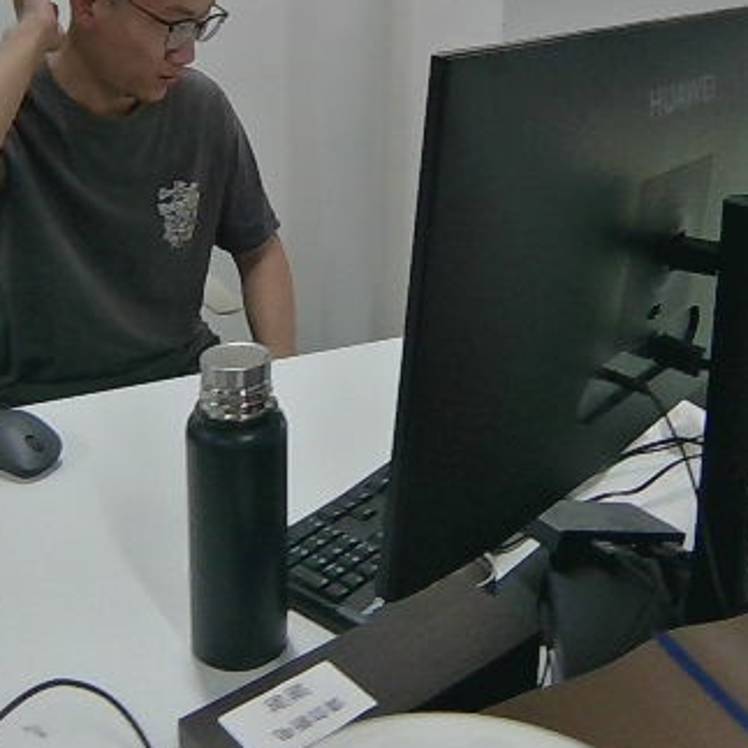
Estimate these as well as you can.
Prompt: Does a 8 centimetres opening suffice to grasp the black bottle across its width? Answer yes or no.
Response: yes

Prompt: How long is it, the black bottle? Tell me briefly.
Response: Looks like 23.1 centimetres.

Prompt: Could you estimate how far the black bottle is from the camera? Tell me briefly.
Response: 70.7 centimetres or so.

